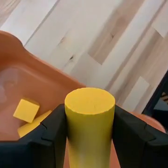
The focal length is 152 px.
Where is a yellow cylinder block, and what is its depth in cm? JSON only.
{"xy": [90, 105], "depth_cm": 8.3}
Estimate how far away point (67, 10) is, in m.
0.260
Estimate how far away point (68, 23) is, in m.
0.263
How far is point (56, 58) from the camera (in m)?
0.265
